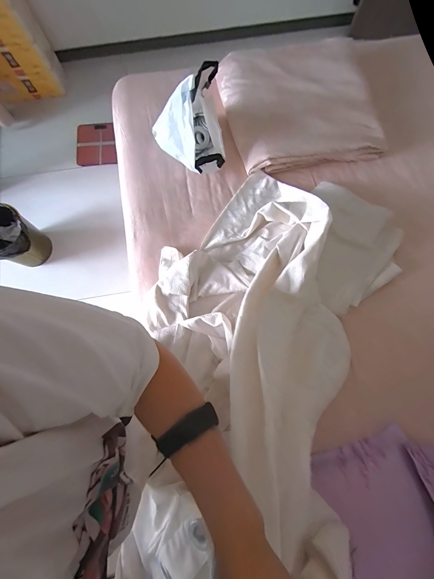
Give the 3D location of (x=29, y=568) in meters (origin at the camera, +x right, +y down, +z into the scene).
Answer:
(-0.117, 0.174, 0.154)

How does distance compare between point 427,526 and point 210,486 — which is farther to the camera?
point 427,526

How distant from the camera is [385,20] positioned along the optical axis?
1504mm

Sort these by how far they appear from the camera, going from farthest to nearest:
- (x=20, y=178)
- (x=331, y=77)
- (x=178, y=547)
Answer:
(x=20, y=178), (x=331, y=77), (x=178, y=547)

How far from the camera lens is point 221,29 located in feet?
4.913

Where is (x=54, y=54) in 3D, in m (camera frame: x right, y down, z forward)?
(-0.873, -1.260, 1.444)

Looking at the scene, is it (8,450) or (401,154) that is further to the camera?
(401,154)

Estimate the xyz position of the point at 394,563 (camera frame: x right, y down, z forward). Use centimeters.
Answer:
(47.8, 73.5, 64.0)

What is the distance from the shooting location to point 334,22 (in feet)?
5.108

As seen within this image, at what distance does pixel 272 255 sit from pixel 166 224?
38.7cm

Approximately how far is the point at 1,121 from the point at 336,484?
222.2 centimetres

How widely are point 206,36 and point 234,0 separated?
224mm

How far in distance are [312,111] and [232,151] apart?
295mm

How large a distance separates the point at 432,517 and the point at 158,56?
2421 millimetres

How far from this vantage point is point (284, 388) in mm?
534

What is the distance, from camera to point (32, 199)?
1423 millimetres

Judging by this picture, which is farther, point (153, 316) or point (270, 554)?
point (153, 316)

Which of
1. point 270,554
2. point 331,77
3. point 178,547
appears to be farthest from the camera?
point 331,77

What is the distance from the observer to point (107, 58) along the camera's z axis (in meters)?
1.521

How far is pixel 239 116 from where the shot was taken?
3.142ft

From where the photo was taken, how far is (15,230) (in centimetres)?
123.9

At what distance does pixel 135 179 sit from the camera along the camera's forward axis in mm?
957

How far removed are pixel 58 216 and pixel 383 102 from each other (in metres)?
1.611
